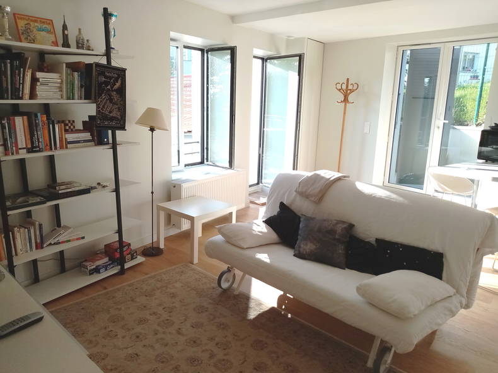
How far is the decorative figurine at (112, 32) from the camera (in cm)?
286.1
